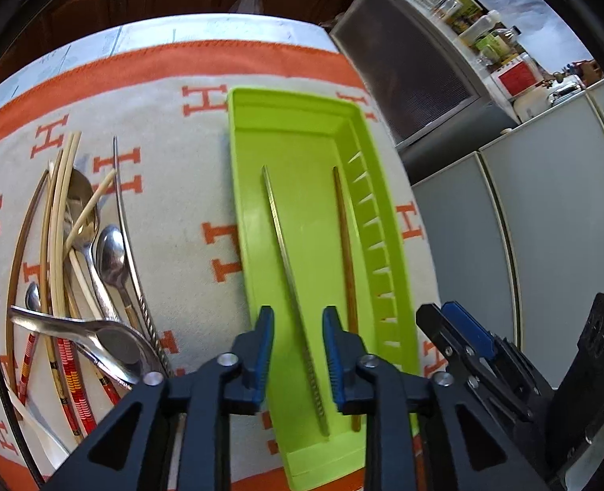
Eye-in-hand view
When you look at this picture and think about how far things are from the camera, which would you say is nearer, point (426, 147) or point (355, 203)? Point (355, 203).
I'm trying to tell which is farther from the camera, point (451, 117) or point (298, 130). Point (451, 117).
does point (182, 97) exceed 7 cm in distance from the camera Yes.
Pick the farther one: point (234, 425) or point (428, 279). Point (428, 279).
